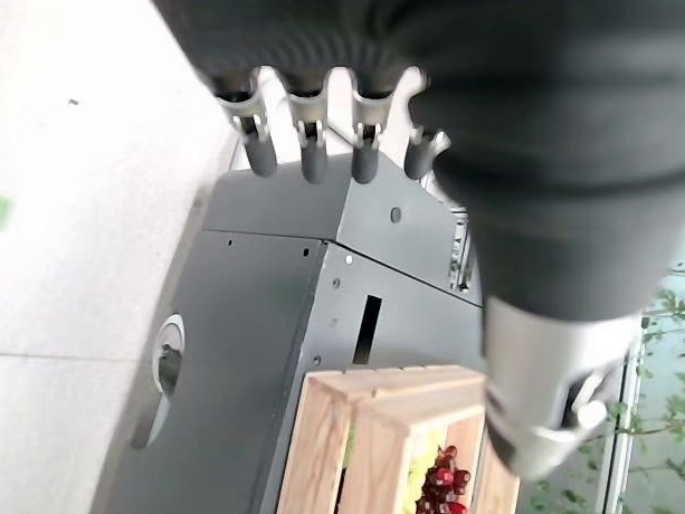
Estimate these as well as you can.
### the depth at the point at (26, 292) in inches?
About 21.2 inches

### Is it the point at (5, 135) or the point at (543, 407) that's farther from the camera?
The point at (5, 135)

### Depth estimate for the point at (346, 281), please. (Unit: inches)
About 15.5 inches

### Can you tell how far the point at (95, 231) is from the camera in inches?
About 23.6 inches

### Depth of the point at (154, 106) from the viewer in inches?
About 26.2 inches

### The point at (453, 303) — depth in inches?
About 22.7 inches

### Find the distance between the point at (543, 407) and the point at (5, 135). (Unit: inches)
About 28.6 inches

